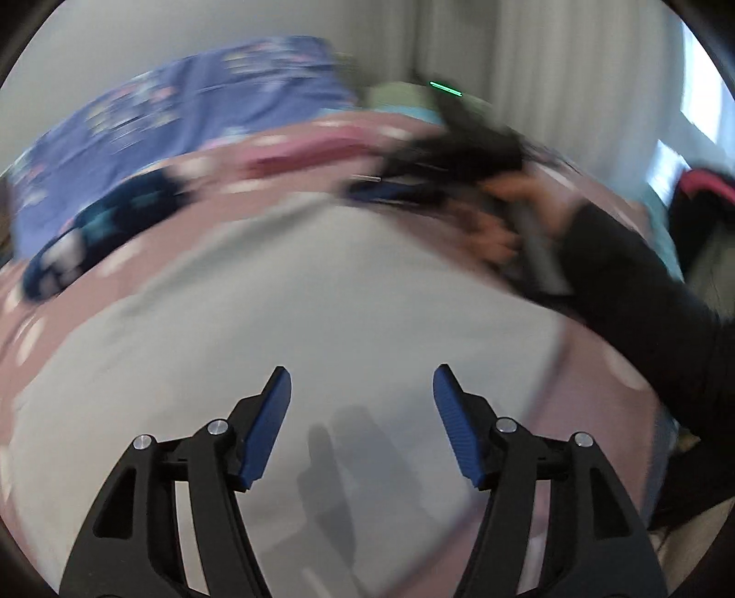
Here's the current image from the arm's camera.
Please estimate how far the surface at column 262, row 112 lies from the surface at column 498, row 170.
~1041 millimeters
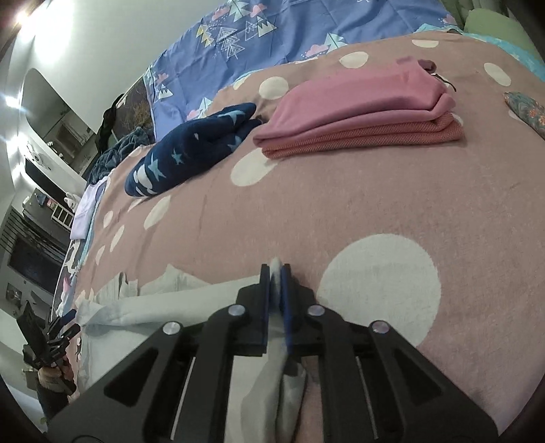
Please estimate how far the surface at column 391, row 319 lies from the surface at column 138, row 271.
~290 millimeters
